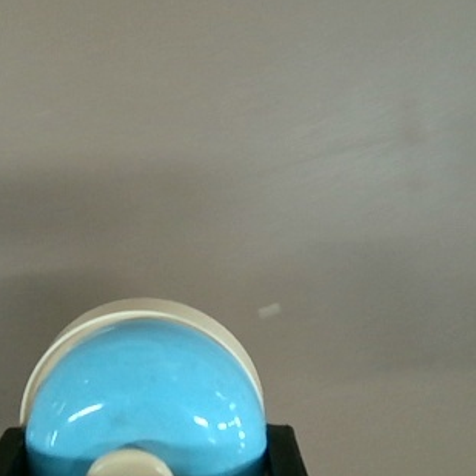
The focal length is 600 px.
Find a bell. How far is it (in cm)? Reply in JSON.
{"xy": [145, 452], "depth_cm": 12.4}
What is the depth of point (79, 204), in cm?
27.5
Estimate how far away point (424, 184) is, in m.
0.272
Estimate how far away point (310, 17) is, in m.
0.266
